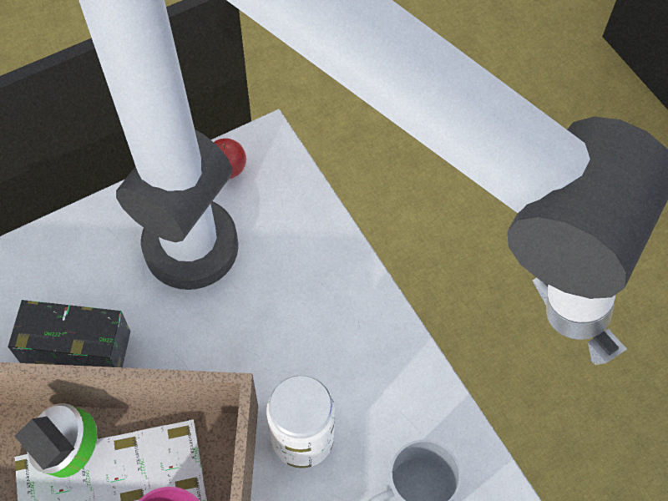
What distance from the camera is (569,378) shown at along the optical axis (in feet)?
7.385

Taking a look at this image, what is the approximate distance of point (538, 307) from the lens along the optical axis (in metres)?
2.335

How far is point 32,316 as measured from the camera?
124.1 cm

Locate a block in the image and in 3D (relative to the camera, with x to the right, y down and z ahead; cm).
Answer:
[44, 442], at (-33.0, 21.8, 110.5)

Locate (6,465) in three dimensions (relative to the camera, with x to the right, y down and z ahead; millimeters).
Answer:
(-412, 270, 1218)

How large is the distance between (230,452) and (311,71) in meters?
1.615

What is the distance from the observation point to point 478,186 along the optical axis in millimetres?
2492

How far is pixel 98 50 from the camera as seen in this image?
0.951 metres

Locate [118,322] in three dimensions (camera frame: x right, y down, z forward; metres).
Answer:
(-0.275, 0.092, 1.241)

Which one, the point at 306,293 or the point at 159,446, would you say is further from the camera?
the point at 306,293

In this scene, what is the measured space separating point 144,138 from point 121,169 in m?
0.599

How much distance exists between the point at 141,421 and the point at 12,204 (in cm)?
51.1

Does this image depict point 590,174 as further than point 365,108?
No

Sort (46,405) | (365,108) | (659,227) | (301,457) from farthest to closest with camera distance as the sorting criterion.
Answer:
(365,108) > (659,227) > (46,405) > (301,457)

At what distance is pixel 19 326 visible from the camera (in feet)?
4.050

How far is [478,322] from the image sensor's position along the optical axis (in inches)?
91.13

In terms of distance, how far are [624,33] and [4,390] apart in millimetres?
2004

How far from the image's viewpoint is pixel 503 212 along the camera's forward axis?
245.7cm

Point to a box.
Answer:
(68,335)
